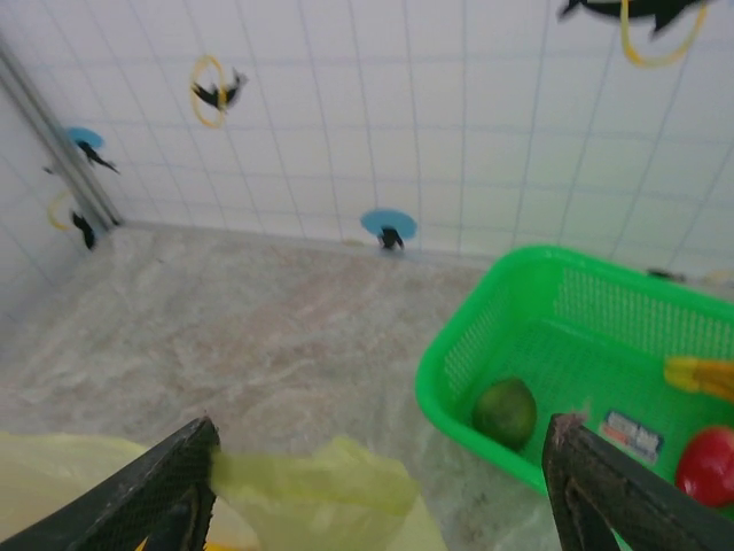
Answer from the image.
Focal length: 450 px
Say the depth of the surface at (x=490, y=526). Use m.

around 0.411 meters

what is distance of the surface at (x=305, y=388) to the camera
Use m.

around 0.542 meters

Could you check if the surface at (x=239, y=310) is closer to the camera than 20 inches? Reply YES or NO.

NO

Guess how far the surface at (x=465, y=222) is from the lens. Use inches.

around 25.6 inches

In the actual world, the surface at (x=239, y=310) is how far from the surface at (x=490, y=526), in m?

around 0.424 meters

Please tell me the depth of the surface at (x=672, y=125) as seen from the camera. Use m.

around 0.478 meters

